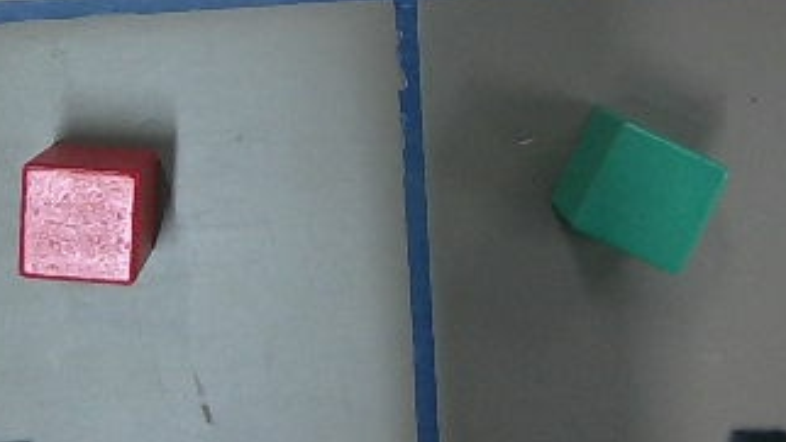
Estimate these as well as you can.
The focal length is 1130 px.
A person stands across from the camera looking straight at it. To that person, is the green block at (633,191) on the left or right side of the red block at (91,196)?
Left
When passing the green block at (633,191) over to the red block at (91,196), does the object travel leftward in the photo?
Yes
